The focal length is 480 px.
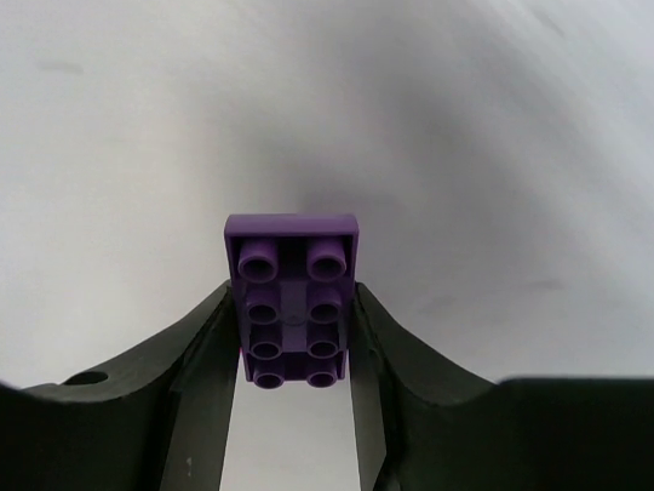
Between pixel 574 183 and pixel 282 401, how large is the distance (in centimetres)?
16.5

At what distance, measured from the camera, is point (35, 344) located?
0.241m

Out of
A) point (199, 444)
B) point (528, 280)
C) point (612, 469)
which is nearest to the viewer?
point (612, 469)

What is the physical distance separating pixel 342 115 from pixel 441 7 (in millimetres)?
44

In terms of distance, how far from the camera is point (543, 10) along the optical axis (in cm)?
13.7

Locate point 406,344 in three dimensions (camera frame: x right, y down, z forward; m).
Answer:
(0.016, 0.020, 0.095)

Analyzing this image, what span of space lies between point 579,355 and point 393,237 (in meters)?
0.098

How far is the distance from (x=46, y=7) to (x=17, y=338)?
16.9 cm

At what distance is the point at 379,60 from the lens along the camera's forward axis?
14.9cm

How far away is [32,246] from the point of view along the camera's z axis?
20.6 centimetres

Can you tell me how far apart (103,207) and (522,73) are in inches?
6.41

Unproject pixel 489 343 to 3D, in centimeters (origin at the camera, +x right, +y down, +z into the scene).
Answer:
(7.0, 4.2, 20.4)

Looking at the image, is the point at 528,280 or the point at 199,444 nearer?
the point at 199,444

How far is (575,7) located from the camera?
0.136 meters

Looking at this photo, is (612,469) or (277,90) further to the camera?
(277,90)

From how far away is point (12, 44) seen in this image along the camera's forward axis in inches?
6.29

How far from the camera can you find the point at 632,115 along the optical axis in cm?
14.9

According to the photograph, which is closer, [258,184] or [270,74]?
[270,74]

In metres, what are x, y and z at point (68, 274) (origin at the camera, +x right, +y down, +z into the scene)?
(-0.118, 0.013, 0.212)

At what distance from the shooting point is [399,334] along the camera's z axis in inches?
4.01

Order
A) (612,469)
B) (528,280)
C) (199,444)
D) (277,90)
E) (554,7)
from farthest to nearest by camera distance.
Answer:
(528,280) → (277,90) → (554,7) → (199,444) → (612,469)

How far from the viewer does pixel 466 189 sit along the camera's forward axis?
169 millimetres

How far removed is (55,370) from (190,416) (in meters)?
0.209
